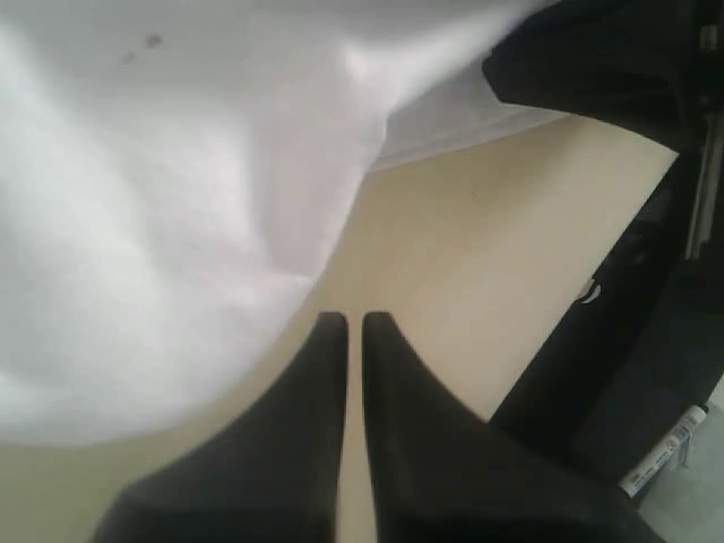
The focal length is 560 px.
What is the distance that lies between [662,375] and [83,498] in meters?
0.39

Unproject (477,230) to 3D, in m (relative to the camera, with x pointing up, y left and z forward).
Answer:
(0.007, -0.052, 0.244)

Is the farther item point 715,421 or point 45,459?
point 715,421

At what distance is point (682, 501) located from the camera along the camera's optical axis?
0.45 meters

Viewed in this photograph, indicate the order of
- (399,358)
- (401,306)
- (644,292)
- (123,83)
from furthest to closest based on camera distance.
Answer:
(644,292), (401,306), (123,83), (399,358)

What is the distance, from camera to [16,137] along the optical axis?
0.559 ft

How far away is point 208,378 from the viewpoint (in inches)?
8.07

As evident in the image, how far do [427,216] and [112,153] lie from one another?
4.75 inches

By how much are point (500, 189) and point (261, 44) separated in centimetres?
11.8

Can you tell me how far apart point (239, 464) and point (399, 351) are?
0.04 metres

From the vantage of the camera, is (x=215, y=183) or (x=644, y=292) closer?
(x=215, y=183)

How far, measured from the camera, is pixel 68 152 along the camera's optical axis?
177 mm

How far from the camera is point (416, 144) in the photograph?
223 mm

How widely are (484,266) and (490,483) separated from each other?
19.2cm

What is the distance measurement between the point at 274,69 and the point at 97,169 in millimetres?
68

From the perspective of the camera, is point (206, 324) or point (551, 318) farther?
point (551, 318)

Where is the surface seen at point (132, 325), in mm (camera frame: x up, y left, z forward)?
(-27, 77, 191)

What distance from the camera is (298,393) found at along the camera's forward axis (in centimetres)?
9.0

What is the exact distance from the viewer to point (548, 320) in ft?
0.90

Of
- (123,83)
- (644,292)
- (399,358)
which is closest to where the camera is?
(399,358)

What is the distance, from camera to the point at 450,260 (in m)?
0.24

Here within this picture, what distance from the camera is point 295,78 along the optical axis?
0.655 ft

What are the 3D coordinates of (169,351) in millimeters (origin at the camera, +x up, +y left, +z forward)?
(-37, 67, 197)
